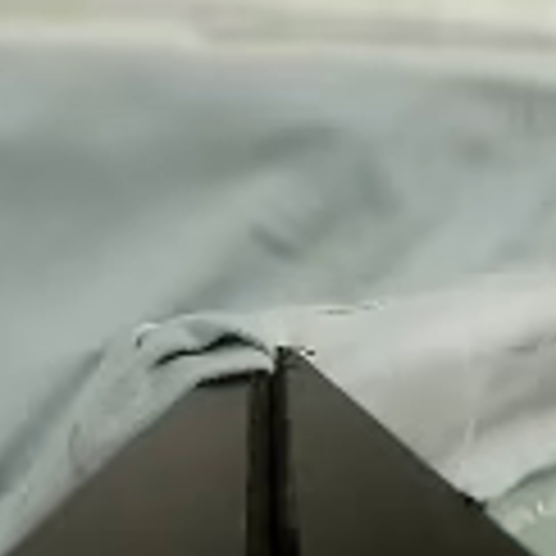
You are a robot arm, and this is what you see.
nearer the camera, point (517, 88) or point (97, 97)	point (97, 97)
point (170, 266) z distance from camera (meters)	0.333
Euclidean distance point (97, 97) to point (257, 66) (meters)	0.061
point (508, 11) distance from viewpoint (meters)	0.435
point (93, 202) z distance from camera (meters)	0.315
